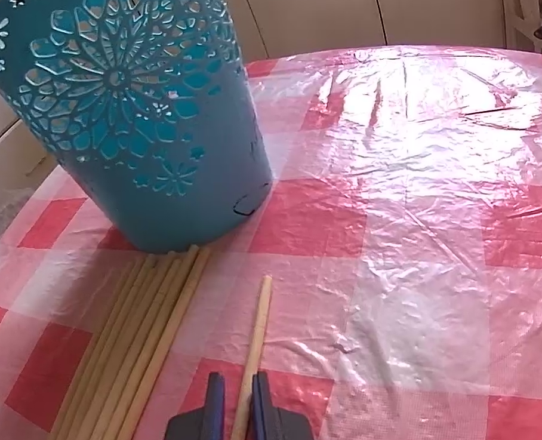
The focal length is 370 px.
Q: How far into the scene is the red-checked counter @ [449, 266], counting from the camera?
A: roughly 14.0 cm
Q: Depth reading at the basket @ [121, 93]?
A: roughly 12.8 cm
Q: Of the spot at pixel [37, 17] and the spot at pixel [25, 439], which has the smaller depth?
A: the spot at pixel [37, 17]
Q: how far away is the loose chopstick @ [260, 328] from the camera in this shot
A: roughly 14.3 cm
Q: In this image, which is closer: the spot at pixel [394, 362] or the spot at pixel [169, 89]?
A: the spot at pixel [394, 362]
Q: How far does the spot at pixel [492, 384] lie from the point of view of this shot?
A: roughly 9.8 cm
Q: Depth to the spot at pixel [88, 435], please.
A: roughly 12.1 cm
